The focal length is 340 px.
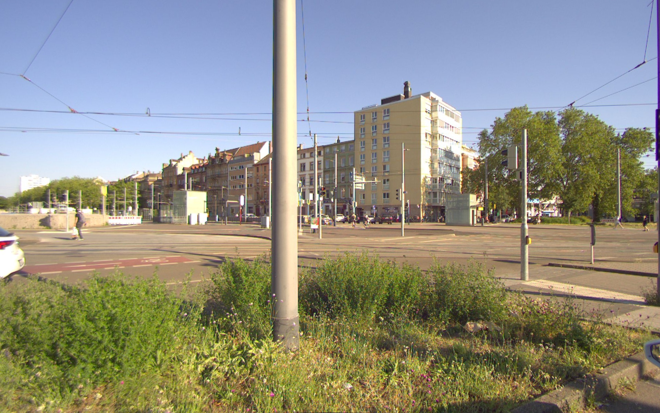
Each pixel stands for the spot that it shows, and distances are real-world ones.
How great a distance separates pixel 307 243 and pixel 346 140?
6092 centimetres

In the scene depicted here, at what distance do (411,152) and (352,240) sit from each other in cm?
4945

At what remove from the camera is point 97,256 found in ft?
36.8

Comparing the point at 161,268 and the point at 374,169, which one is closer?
the point at 161,268

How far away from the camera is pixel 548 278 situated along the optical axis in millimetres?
7985

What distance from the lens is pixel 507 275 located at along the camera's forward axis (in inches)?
332

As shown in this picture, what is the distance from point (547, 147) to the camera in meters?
52.7

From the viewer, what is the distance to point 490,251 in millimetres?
13111

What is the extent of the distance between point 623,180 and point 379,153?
4178cm

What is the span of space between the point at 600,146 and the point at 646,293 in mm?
64638

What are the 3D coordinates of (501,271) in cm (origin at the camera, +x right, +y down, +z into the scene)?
(448, 159, 899)

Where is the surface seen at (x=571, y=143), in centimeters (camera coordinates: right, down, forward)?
(3918, -1036, 5555)

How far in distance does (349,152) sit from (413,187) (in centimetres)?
1720

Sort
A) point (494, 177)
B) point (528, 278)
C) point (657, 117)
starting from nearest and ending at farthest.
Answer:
point (657, 117), point (528, 278), point (494, 177)

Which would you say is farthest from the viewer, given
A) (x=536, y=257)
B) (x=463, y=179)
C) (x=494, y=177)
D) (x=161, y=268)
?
(x=494, y=177)

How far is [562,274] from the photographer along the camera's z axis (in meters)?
8.40

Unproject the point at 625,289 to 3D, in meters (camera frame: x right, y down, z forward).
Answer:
(5.80, 1.53, 6.70)

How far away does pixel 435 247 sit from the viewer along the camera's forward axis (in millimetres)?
14422

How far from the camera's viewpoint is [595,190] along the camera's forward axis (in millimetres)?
58876

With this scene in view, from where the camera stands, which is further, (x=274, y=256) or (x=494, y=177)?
(x=494, y=177)

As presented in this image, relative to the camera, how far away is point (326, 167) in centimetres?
7842

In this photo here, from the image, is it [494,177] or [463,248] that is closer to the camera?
[463,248]

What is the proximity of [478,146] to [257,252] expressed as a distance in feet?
228
